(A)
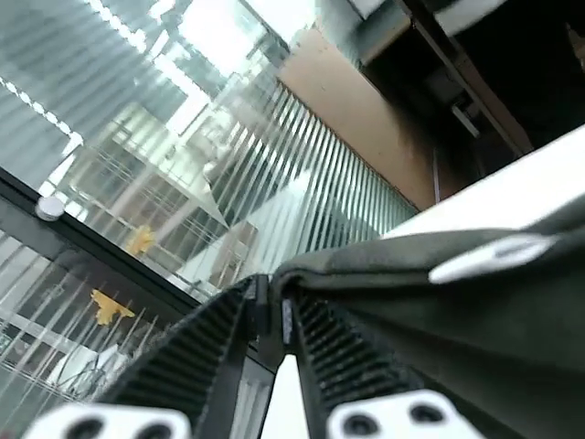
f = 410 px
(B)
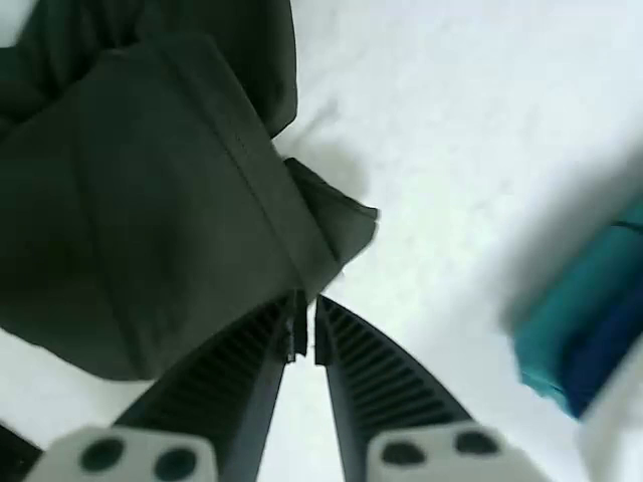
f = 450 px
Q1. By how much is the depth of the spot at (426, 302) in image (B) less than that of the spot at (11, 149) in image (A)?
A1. 551 mm.

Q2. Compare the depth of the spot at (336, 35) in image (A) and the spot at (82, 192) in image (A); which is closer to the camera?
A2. The spot at (82, 192) in image (A).

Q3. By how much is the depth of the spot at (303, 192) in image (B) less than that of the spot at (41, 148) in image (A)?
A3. 627 mm.

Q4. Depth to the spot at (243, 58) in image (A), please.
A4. 1527 mm.

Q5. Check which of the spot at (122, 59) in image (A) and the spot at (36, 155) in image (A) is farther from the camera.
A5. The spot at (122, 59) in image (A).

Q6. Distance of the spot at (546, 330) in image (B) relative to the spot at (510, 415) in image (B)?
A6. 70 mm.

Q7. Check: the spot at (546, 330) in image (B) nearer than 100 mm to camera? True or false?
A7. False.

